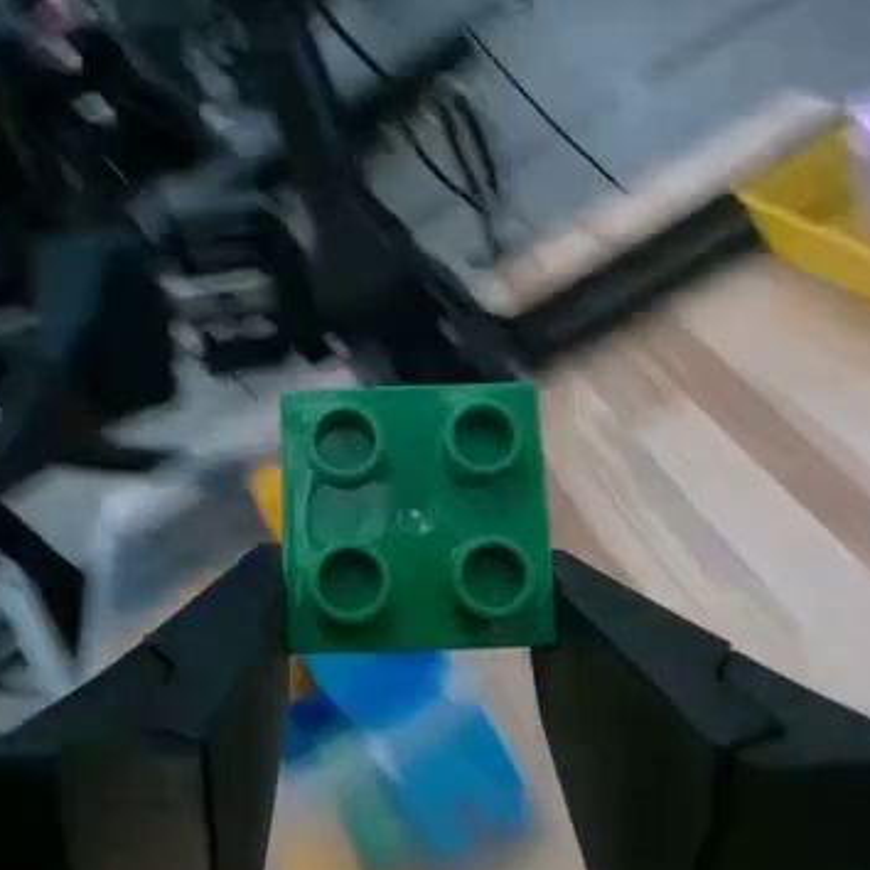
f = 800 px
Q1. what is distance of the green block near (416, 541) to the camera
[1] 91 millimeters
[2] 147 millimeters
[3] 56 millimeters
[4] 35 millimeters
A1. [1]

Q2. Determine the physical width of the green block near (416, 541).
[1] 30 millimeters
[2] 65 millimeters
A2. [1]

